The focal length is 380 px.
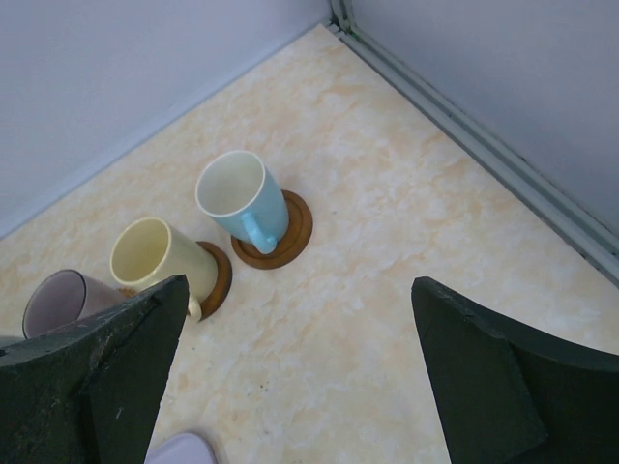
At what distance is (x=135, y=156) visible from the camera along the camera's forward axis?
2.148 ft

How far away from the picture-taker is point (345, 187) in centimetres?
48.3

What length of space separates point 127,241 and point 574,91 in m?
0.467

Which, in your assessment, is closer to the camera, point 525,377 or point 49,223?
point 525,377

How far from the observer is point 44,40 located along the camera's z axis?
52.6 centimetres

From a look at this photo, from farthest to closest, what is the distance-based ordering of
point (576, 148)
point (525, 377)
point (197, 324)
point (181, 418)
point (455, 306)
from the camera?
point (197, 324), point (181, 418), point (576, 148), point (455, 306), point (525, 377)

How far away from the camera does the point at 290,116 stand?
0.574 m

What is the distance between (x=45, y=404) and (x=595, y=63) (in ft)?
1.265

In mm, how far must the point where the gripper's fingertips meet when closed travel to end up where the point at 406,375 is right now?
261

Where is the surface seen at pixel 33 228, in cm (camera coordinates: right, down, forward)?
(-48.2, -1.1, 65.5)

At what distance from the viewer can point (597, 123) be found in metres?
0.320

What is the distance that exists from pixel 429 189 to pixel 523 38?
17.2cm

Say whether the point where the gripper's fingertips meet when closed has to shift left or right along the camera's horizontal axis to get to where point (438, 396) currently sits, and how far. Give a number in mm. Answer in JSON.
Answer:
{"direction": "right", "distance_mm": 47}

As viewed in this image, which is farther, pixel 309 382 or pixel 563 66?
pixel 309 382

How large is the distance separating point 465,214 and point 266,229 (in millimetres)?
219

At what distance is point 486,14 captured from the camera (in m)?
0.362

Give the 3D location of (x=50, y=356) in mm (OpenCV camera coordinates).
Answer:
(-52, 24, 76)

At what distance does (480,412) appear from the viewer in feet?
0.315

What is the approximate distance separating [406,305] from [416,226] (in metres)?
0.093

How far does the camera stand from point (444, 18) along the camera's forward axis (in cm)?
42.1

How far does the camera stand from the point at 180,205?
563 millimetres

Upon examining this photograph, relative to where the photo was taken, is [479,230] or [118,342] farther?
[479,230]

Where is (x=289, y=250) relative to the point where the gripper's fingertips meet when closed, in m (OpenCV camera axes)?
(-0.020, -0.001, 0.307)

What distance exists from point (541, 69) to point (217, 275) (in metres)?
0.404

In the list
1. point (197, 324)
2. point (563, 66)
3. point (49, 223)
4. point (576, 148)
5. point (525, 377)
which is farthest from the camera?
point (49, 223)

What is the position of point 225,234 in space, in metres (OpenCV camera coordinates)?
(-0.112, -0.001, 0.511)

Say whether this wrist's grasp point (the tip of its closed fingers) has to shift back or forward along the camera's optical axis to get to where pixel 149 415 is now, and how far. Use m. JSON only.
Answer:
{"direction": "back", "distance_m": 0.032}
